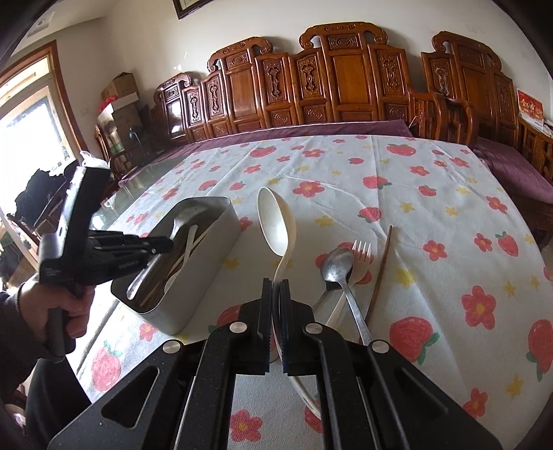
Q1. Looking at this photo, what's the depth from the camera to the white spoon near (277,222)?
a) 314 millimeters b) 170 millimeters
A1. b

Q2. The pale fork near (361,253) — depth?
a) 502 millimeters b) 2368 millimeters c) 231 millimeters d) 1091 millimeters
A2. c

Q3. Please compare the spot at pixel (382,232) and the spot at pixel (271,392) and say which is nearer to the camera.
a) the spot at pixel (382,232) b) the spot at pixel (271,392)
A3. b

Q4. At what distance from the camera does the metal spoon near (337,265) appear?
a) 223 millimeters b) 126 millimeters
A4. a

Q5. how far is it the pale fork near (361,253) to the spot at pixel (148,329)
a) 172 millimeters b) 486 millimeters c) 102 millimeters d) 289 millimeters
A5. d

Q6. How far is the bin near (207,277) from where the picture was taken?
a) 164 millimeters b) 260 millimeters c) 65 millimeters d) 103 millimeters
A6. b

